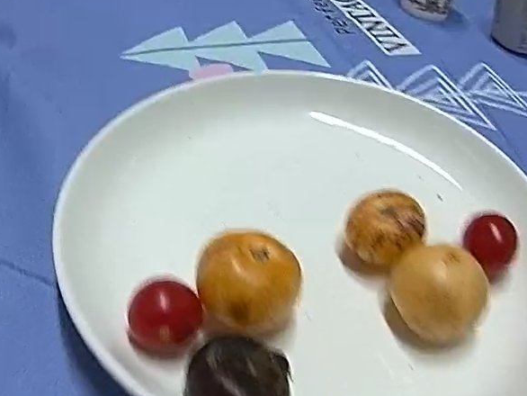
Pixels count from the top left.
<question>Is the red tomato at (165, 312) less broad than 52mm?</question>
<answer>Yes</answer>
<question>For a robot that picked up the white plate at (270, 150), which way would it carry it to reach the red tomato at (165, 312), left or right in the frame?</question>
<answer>left</answer>
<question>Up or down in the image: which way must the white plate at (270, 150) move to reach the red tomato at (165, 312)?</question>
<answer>down</answer>
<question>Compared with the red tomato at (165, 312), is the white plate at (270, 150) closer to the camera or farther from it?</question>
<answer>farther</answer>
